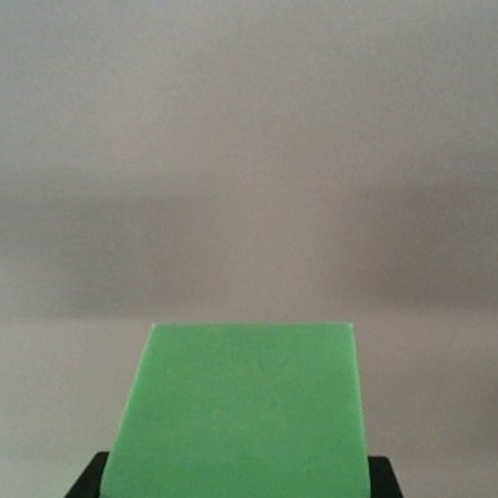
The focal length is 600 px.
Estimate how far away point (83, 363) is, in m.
0.355
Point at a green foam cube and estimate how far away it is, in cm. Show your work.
Pixel: (239, 489)
Opposite edges: (103, 474), (368, 474)
Span in pixels = 368 - 103 = 265 px
Real span: about 6.0 cm
Depth = focal length * real span / span in pixels = 600 * 6.0 / 265 = 13.6 cm
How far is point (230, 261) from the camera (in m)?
0.308
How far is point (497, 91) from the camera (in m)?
0.253
